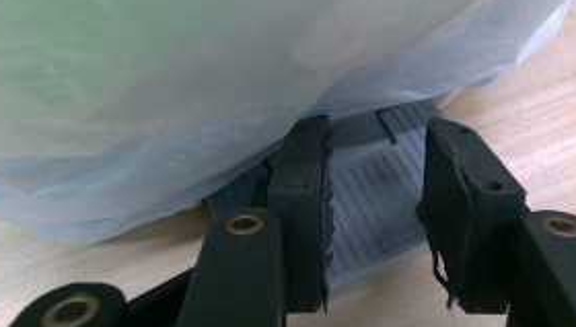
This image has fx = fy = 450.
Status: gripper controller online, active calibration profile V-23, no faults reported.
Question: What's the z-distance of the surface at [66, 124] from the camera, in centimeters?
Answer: about 8.5 centimetres

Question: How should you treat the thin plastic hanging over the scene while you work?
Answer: Move gently around it so that the jaws don't snag or tear the thin plastic.

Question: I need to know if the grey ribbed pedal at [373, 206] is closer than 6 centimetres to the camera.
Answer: no

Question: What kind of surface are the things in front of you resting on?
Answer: They are on a light, wood-grained surface.

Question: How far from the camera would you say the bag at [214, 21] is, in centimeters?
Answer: about 7.4 centimetres

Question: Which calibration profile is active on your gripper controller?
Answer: Profile V-23

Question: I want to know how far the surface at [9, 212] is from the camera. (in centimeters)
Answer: about 10.4 centimetres

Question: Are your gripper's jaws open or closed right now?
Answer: They are open, with a clear gap between them.

